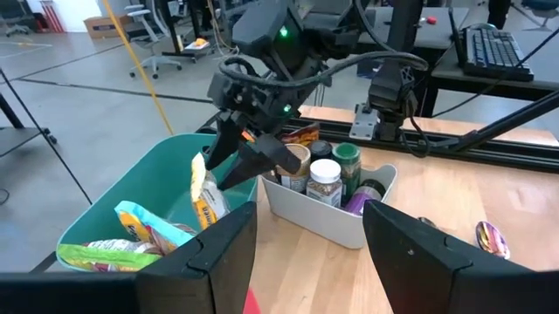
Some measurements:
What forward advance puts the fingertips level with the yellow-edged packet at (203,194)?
8.8in more.
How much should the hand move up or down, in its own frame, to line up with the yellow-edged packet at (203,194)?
Move 4.2in down.
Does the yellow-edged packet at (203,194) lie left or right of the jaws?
My answer: left.
